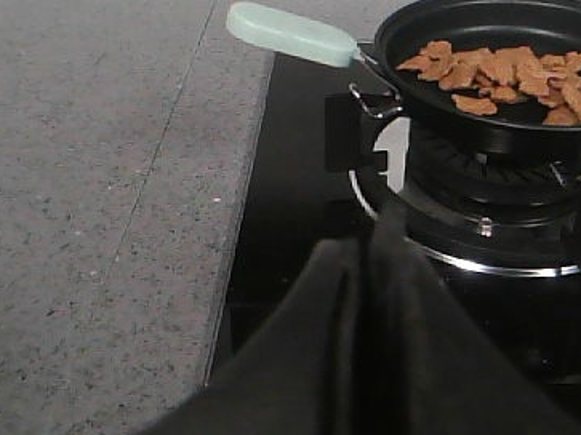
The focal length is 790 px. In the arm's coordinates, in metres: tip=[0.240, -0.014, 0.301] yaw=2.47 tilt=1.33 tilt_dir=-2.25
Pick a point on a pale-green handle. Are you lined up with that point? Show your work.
Pale-green handle: at (292, 32)
Going straight down, the gripper lands at: (372, 345)
Gap right in the picture ~ -0.033 m
Gap up in the picture ~ 0.255 m
Picture right, in the arm's axes = (cos(yaw), sin(yaw)) = (cos(2.47), sin(2.47)) = (-0.783, 0.622)
Picture up, in the arm's axes = (-sin(yaw), cos(yaw)) = (-0.622, -0.783)
Move = gap right * picture right + gap up * picture up = -0.033 * (-0.783, 0.622) + 0.255 * (-0.622, -0.783) = (-0.133, -0.220) m
Target = tip + move = (0.240, -0.014) + (-0.133, -0.220) = (0.107, -0.234) m
Distance to move = sqrt((-0.133)**2 + (-0.220)**2) = 0.257 m
Lined up (within 0.02 m)? 0.257 >= 0.02, so no
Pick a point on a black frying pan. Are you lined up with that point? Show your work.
Black frying pan: at (533, 69)
Going straight down, the gripper lands at: (372, 345)
Gap right in the picture ~ 0.095 m
Gap up in the picture ~ 0.292 m
Picture right, in the arm's axes = (cos(yaw), sin(yaw)) = (cos(2.47), sin(2.47)) = (-0.783, 0.622)
Picture up, in the arm's axes = (-sin(yaw), cos(yaw)) = (-0.622, -0.783)
Move = gap right * picture right + gap up * picture up = 0.095 * (-0.783, 0.622) + 0.292 * (-0.622, -0.783) = (-0.256, -0.170) m
Target = tip + move = (0.240, -0.014) + (-0.256, -0.170) = (-0.016, -0.184) m
Distance to move = sqrt((-0.256)**2 + (-0.170)**2) = 0.307 m
Lined up (within 0.02 m)? 0.307 >= 0.02, so no
